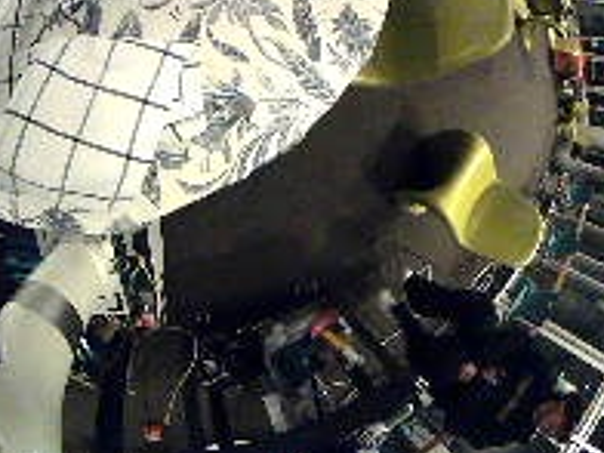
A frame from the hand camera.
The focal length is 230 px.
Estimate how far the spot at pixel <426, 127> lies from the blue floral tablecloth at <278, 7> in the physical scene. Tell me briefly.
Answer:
My estimate is 1.520 m.
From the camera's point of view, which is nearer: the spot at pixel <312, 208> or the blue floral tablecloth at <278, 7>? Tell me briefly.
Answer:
The blue floral tablecloth at <278, 7> is the nearer one.
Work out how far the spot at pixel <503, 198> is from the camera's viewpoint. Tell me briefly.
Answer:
About 1.089 m from the camera.
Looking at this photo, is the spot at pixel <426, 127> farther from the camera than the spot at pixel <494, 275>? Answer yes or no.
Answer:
no
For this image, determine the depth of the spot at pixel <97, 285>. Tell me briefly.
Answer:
That's 0.269 m.
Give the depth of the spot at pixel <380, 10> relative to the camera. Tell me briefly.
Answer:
I'd say 0.254 m.
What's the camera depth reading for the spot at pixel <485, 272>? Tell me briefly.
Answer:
Depth: 2.287 m.
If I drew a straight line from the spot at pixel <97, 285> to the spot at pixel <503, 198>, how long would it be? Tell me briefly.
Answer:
They're about 1.711 m apart.
